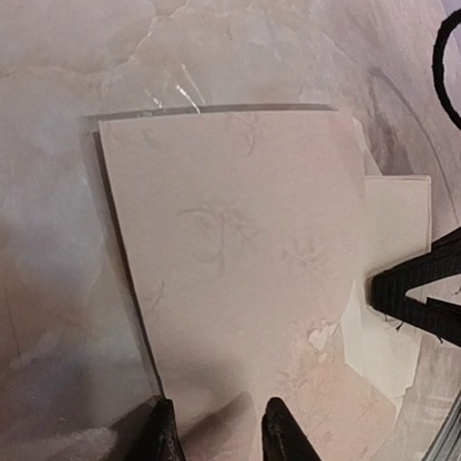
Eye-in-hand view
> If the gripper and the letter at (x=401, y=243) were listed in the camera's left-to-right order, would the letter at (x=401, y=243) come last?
Yes
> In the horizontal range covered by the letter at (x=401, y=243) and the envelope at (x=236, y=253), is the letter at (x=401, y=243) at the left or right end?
Right
